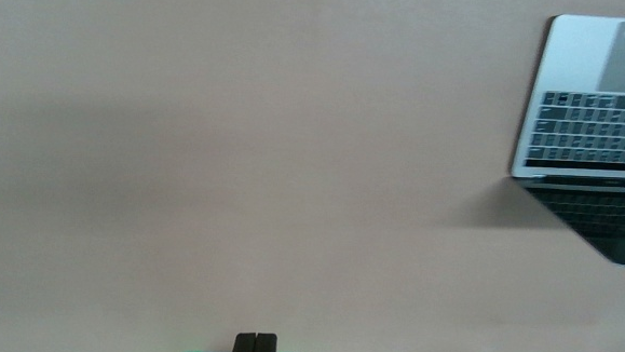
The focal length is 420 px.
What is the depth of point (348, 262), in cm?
63.4
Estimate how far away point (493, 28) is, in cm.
51.4
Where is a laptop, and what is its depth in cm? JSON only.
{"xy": [581, 156], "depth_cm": 57.9}
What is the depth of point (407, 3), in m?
0.50
